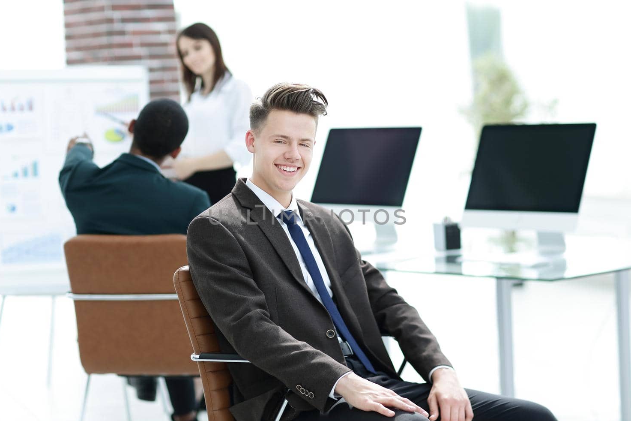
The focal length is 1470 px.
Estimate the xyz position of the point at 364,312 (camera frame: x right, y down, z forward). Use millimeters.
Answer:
(128, 269, 3863)

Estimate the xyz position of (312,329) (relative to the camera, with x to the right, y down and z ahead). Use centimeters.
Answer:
(-1, 28, 349)

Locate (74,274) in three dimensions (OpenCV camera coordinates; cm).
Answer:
(-84, 22, 512)

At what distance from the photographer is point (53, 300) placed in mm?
7829

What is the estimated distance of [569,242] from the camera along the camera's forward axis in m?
6.40

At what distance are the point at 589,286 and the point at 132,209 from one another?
7.18 metres

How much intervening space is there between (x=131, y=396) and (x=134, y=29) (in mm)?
2985

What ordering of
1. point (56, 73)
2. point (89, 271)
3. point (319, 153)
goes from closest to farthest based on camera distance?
1. point (89, 271)
2. point (56, 73)
3. point (319, 153)

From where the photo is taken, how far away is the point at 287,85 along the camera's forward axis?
368cm

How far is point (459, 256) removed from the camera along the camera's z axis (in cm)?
585

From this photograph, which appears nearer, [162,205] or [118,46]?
[162,205]

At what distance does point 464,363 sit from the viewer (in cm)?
823

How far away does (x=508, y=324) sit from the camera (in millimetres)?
5074

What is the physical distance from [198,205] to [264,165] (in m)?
1.63

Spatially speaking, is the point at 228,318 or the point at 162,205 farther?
the point at 162,205

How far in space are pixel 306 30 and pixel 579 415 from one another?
6.68 metres

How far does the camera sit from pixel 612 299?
10.8 meters

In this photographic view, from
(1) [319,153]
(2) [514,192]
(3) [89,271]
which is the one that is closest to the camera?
(3) [89,271]

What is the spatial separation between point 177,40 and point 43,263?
52.7 inches

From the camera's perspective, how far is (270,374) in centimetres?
341

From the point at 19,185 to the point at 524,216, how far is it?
9.23ft

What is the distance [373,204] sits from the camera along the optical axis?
22.1ft

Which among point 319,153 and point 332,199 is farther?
point 319,153
